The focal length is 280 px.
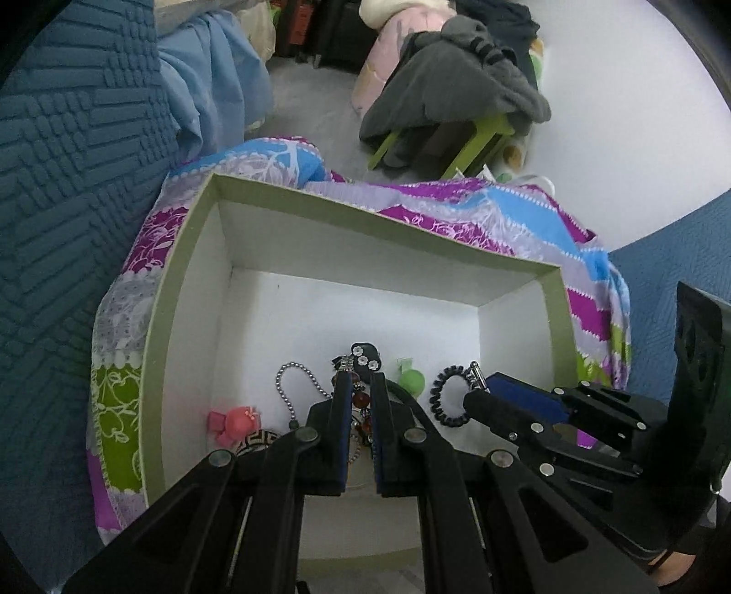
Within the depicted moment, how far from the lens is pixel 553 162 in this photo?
0.618 metres

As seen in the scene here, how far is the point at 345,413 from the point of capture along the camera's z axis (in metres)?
0.090

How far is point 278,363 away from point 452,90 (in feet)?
2.243

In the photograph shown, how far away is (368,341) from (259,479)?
17.1cm

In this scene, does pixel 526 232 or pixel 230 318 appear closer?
pixel 230 318

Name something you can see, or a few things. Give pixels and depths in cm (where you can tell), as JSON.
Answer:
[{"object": "ball chain", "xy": [279, 379]}, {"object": "green-rimmed box", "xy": [192, 256], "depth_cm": 11.8}, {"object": "pink charm", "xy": [235, 423], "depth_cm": 16.9}]

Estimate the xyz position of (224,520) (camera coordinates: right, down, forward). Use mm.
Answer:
(-33, 52, 48)

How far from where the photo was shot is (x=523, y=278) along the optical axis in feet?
0.617

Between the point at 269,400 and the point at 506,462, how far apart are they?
6.72 inches

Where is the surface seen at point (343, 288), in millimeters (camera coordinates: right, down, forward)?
(-13, -15, 235)

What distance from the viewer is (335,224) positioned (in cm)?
14.7

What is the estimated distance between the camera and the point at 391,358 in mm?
230

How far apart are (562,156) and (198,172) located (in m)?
0.898

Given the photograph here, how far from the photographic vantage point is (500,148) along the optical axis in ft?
2.317

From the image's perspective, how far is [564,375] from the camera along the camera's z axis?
0.529 feet

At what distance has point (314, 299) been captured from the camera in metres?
0.225

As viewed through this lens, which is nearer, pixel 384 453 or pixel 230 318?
pixel 384 453

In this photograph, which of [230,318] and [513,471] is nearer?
[513,471]
